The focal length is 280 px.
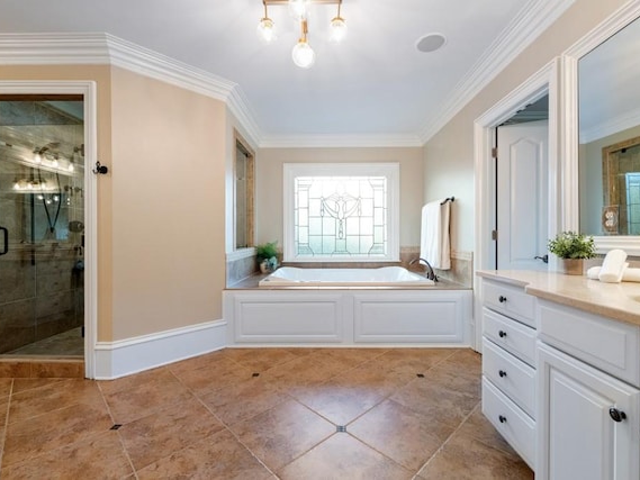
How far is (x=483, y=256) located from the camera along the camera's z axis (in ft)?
7.66

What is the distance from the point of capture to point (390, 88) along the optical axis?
2.54 meters

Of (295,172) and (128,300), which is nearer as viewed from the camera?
(128,300)

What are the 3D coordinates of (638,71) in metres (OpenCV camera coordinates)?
(1.38, -0.73, 1.15)

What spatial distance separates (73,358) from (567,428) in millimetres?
2984

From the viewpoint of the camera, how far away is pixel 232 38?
76.8 inches

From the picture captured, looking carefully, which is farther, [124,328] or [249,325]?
[249,325]

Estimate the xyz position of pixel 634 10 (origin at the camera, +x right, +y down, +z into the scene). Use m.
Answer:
(1.34, -0.98, 1.13)

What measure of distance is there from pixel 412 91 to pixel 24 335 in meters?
4.16

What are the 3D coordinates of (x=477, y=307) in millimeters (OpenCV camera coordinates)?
(1412, 602, 2426)

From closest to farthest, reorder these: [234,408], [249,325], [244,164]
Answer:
[234,408], [249,325], [244,164]

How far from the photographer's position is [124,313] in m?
2.16

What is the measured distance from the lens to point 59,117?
2899mm

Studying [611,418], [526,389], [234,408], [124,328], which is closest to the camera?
[611,418]

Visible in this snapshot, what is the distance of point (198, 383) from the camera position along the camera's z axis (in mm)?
2000

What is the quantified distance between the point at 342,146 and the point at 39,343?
3796 millimetres

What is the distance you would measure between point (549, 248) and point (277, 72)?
233cm

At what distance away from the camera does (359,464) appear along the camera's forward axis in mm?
1262

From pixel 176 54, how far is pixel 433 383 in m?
3.09

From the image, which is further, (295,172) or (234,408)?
(295,172)

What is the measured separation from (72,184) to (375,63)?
10.1ft

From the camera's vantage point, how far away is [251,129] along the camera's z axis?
3393mm

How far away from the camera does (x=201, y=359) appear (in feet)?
7.84
